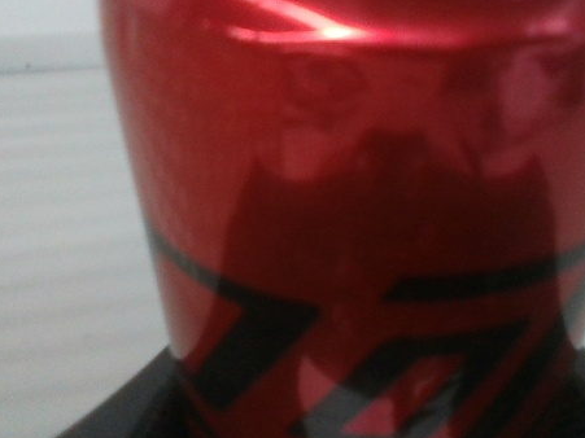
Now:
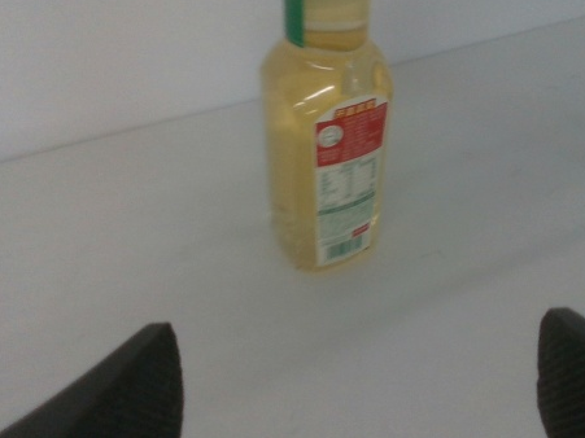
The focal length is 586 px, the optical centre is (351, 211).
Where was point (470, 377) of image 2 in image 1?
out of view
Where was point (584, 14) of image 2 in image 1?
out of view
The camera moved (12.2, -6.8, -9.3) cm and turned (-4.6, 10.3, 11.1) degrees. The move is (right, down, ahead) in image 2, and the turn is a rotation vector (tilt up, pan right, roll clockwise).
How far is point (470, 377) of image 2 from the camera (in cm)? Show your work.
In image 1: out of view, so can't triangulate
Depth by eye ≈ 32.1 cm
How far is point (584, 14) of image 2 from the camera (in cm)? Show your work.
In image 1: out of view, so can't triangulate
Depth by eye ≈ 63.1 cm
